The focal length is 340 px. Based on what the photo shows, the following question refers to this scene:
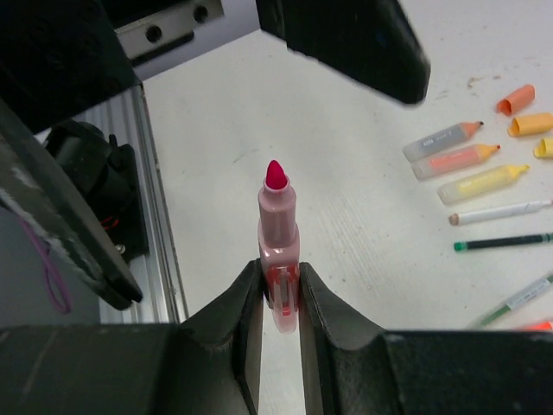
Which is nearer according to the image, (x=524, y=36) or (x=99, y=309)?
(x=99, y=309)

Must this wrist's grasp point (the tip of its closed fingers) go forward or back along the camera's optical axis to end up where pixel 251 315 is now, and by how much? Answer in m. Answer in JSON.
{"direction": "back", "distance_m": 0.065}

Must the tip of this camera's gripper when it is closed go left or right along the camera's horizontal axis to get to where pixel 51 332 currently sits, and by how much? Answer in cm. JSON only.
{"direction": "left", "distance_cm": 2.2}

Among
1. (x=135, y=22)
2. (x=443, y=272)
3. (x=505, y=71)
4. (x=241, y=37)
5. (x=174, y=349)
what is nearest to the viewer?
(x=174, y=349)

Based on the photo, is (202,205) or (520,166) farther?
(202,205)

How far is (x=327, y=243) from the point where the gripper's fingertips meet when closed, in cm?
26.6

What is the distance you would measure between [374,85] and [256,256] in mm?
336

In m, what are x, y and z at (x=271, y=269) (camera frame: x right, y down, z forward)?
(-0.004, 0.018, 0.109)

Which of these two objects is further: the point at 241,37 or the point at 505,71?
the point at 241,37

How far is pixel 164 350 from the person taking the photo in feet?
0.107

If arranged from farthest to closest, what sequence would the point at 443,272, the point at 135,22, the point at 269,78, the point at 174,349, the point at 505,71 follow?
the point at 269,78, the point at 505,71, the point at 443,272, the point at 135,22, the point at 174,349

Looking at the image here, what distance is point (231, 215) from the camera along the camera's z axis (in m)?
0.456

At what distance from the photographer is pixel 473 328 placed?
0.337 metres

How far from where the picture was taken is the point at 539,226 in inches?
14.35

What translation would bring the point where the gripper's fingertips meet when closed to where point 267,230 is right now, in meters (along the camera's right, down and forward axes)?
(-0.003, -0.013, -0.049)

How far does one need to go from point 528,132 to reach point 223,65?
0.471 meters

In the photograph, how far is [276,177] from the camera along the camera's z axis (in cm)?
8.7

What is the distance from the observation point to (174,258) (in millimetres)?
446

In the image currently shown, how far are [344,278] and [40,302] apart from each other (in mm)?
408

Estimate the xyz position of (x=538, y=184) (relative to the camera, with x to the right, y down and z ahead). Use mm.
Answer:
(292, -32, 384)

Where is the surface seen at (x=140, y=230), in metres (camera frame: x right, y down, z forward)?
(-0.195, 0.024, 0.462)

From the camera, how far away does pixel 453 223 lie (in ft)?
1.262

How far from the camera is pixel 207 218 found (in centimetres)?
46.2

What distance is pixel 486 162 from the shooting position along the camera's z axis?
409 mm

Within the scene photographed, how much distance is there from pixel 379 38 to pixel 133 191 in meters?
0.469

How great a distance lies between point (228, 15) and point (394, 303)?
1.867 ft

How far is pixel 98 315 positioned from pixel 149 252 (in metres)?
0.099
